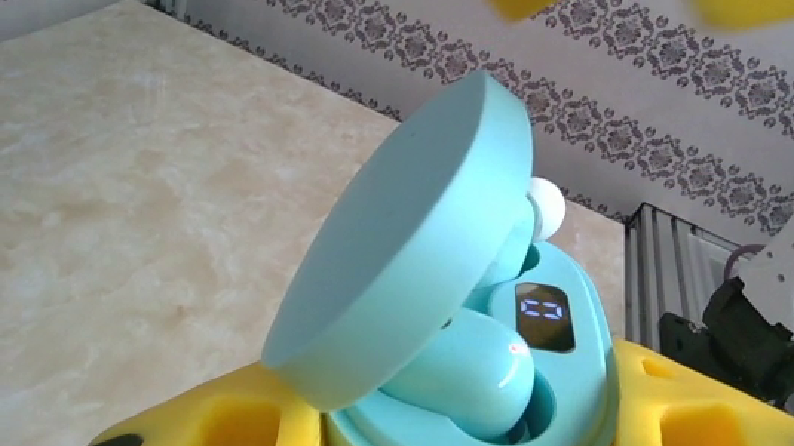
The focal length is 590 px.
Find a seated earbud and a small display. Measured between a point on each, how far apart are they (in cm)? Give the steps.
Seated earbud: at (471, 375), depth ~ 7.1 cm
Small display: at (543, 319), depth ~ 8.7 cm
Gap in the image plane ~ 1.1 cm
Depth gap = 8.7 - 7.1 = 1.6 cm
Straight-line distance = sqrt(gap in the image plane**2 + depth gap**2) = sqrt(1.1**2 + 1.6**2) = 1.9 cm
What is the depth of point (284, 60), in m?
0.829
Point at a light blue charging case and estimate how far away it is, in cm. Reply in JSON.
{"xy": [425, 237], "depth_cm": 6.0}
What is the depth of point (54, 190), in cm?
47.2
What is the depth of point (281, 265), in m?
0.495
